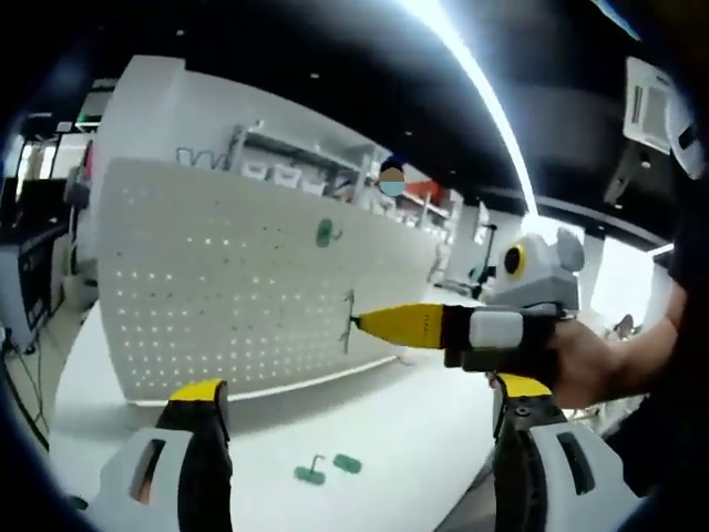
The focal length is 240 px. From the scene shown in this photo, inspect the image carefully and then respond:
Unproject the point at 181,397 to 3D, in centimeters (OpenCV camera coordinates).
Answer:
(-7.7, 5.5, 7.0)

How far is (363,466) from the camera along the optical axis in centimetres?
27.3

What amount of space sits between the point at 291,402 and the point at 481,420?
1.382ft

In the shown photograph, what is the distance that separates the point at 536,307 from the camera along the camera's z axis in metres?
0.125

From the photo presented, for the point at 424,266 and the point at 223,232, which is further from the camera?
the point at 424,266

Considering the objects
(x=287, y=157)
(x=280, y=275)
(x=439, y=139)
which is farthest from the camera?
(x=439, y=139)

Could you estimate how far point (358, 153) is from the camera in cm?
290.7

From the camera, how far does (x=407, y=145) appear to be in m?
3.337

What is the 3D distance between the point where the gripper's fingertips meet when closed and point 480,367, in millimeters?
80

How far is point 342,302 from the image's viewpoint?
44.8 cm

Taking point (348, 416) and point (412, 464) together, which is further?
point (348, 416)

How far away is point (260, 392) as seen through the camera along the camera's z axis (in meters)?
0.375

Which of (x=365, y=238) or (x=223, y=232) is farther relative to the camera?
(x=365, y=238)

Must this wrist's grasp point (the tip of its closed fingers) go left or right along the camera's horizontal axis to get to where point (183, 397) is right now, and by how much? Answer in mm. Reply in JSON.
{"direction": "left", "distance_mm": 74}

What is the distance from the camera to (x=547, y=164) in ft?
7.870

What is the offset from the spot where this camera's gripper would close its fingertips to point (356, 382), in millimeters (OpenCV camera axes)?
(-3, 208, 378)

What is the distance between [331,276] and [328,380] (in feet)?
0.816

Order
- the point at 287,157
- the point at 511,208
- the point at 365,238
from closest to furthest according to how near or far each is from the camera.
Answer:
the point at 365,238, the point at 287,157, the point at 511,208

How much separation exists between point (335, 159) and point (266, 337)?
2.460 metres

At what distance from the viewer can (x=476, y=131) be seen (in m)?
2.461

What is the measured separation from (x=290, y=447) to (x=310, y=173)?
3.018 meters

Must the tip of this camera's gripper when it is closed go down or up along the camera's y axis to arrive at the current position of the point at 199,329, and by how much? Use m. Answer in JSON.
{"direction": "down", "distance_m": 0.033}

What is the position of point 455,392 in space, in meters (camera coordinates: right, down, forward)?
(0.255, 0.319, 0.520)

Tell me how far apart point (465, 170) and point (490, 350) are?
4497 millimetres

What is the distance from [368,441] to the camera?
33.0 centimetres

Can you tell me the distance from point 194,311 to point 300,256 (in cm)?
18.3

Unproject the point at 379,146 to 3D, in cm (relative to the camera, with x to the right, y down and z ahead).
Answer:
(34.5, -205.0, 350.4)
